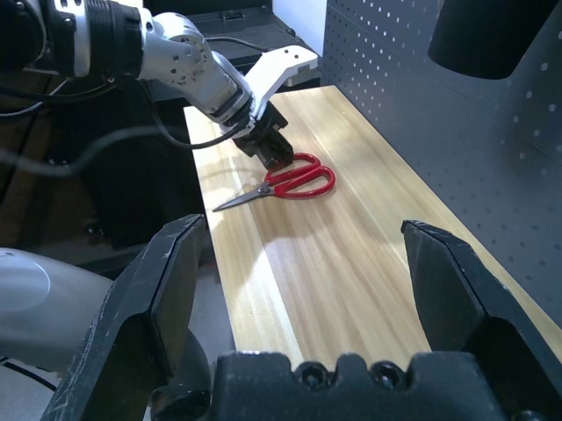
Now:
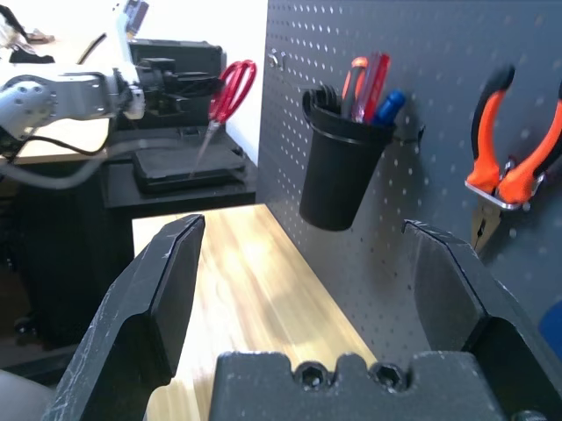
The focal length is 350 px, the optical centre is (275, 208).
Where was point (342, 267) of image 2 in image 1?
[454, 149]
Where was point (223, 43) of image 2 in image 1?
out of view
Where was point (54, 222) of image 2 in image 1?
[101, 118]
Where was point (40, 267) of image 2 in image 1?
[96, 168]
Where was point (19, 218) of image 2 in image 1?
[66, 116]
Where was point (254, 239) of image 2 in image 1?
[327, 124]
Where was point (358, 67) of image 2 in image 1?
out of view
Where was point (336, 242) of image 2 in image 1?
[447, 117]
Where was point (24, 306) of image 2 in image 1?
[89, 210]
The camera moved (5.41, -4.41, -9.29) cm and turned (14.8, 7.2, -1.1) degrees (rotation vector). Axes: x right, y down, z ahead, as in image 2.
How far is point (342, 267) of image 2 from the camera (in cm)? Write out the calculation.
Match in image 1: (454, 149)
Lens distortion: small
With the camera's turn undone = (454, 149) rotated by (-14.8, -7.2, 1.1) degrees = (400, 244)
Disparity in x = 400 - 342 = 58 px
Pixels from centre = 400 - 275 = 125 px
Depth = (focal length * move right - pixels from centre * move ahead) / disparity = (350 * 5.41 - 125 * (-9.29)) / 58 = (1893.5 - (-1161.25)) / 58 = 3054.75 / 58 = 52.7 cm
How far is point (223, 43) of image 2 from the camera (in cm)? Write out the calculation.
Match in image 1: out of view, so can't triangulate
Estimated depth ≈ 144.5 cm
